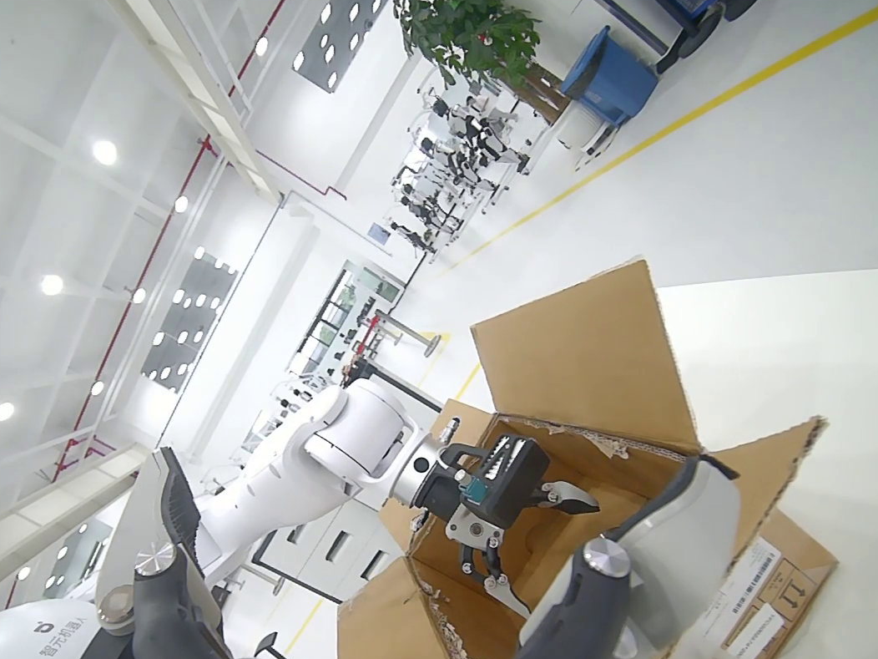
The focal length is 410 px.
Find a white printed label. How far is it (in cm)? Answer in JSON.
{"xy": [765, 623], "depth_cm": 28.6}
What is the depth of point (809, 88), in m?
1.383
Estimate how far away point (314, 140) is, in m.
4.716
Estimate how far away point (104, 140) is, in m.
3.026
